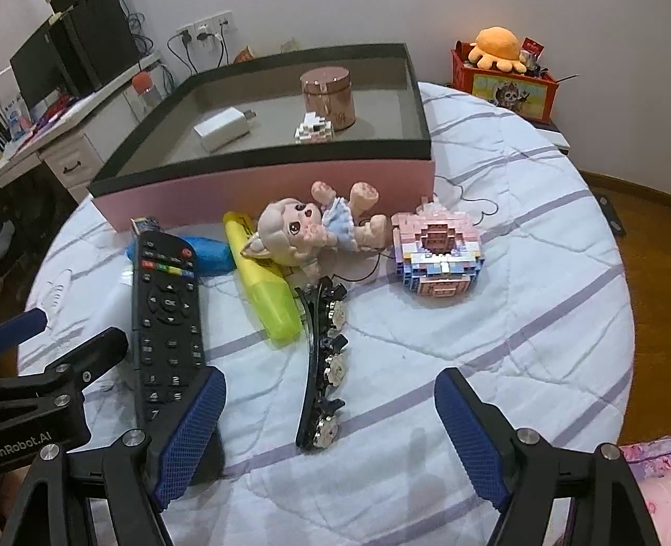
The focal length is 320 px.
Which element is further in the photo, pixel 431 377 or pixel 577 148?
pixel 577 148

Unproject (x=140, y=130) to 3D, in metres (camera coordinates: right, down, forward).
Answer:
(-0.205, -0.155, 0.276)

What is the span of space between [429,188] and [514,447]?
159mm

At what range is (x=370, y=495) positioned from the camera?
0.118 metres

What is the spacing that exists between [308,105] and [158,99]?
1.005m

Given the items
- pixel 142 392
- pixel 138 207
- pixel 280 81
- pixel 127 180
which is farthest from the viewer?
pixel 280 81

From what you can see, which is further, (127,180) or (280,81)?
(280,81)

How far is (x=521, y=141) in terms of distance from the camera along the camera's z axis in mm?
251

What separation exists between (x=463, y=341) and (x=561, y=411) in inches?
2.63

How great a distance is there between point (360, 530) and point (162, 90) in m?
1.483

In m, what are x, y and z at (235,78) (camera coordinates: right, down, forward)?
(-0.126, -0.250, 0.347)

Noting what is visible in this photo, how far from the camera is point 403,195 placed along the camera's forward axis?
0.653 ft

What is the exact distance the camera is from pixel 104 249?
0.804 ft

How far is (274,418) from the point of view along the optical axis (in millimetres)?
146

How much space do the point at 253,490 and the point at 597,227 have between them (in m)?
0.283

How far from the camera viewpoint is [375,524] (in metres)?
0.109

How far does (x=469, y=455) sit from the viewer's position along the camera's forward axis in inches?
3.08

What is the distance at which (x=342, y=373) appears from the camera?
0.503 feet

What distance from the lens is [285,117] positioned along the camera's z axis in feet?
1.046

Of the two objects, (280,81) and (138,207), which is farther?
(280,81)

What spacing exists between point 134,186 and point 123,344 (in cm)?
13.8

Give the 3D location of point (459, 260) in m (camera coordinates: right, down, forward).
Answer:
(0.065, -0.007, 0.163)

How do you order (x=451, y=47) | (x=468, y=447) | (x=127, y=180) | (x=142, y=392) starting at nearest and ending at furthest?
(x=468, y=447), (x=142, y=392), (x=127, y=180), (x=451, y=47)
